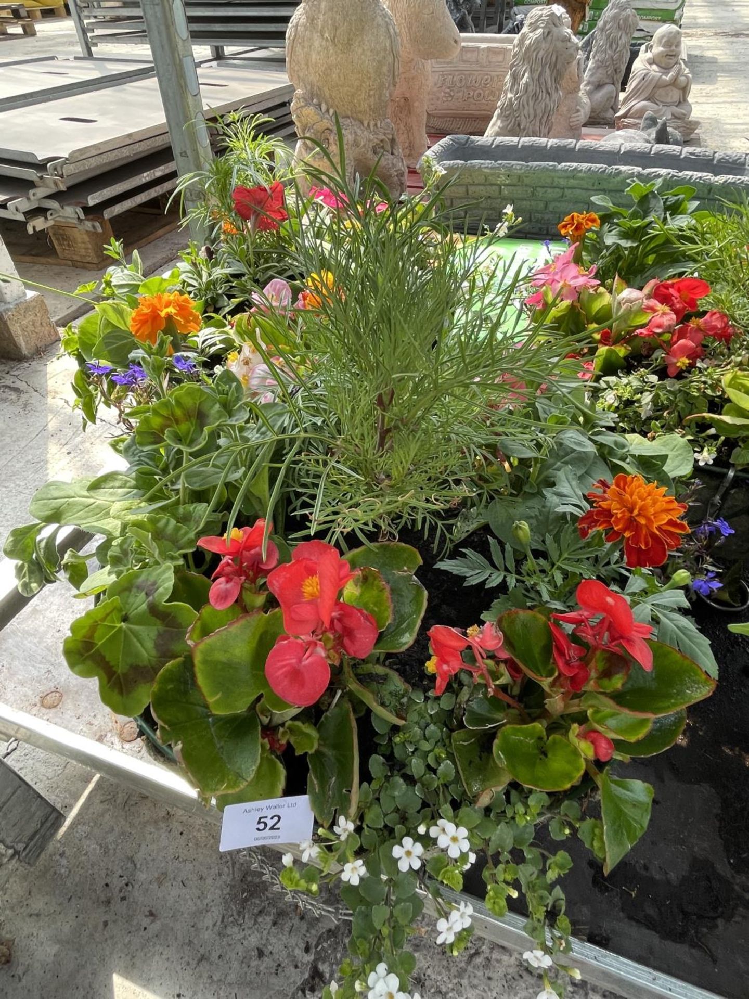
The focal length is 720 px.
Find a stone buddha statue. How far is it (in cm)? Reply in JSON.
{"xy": [659, 85], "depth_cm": 258.2}
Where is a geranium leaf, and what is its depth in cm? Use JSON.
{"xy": [130, 637], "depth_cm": 48.3}
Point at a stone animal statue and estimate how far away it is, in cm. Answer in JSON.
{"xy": [534, 77], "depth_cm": 190.8}
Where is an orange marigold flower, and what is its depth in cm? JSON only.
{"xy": [636, 519], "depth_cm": 46.0}
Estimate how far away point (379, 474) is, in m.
0.55
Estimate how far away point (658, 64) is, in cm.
256.9
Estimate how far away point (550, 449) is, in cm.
57.1
